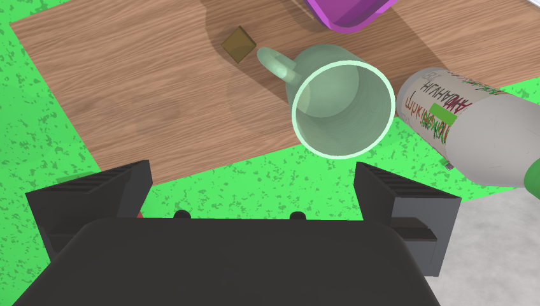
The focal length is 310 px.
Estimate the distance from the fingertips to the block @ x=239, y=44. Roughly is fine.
My estimate: 0.17 meters.
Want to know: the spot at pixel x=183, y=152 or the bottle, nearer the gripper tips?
The bottle, it's closer.
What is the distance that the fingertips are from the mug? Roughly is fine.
Distance is 0.20 meters.
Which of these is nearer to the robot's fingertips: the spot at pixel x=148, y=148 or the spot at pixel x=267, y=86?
Closer one's the spot at pixel x=267, y=86.
